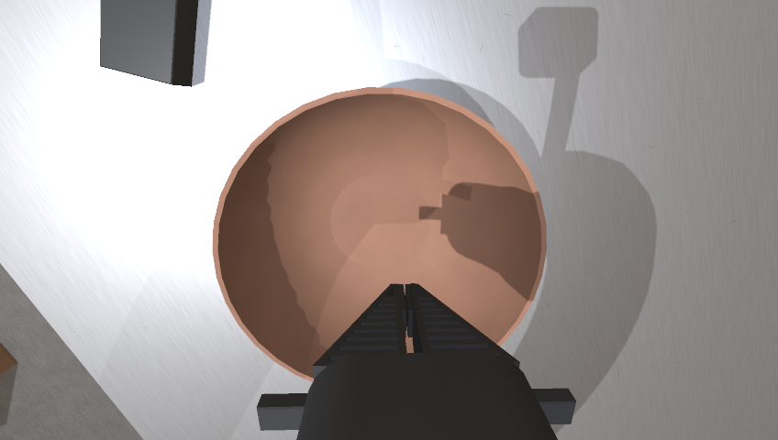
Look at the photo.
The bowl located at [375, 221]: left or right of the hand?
left

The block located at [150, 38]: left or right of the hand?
left

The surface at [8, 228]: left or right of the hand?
left

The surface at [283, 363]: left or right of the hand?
left

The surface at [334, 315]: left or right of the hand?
left

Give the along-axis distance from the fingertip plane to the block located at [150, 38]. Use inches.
3.2 inches

